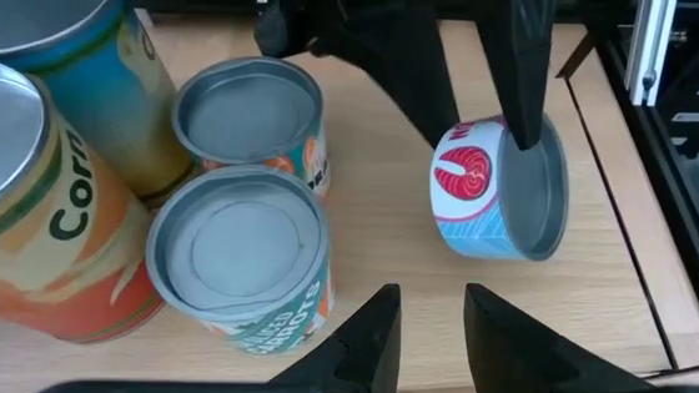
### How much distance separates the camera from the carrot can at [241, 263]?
around 150mm

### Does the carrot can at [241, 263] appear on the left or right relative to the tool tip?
left

